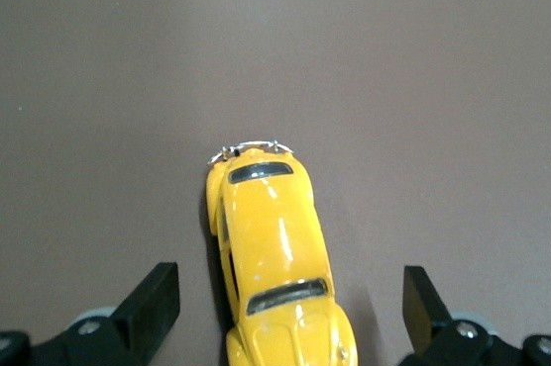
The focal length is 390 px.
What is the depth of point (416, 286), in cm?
12.9
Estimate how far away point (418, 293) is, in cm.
12.5
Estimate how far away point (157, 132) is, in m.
0.191
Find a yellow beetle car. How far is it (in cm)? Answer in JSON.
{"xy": [291, 325], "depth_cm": 13.7}
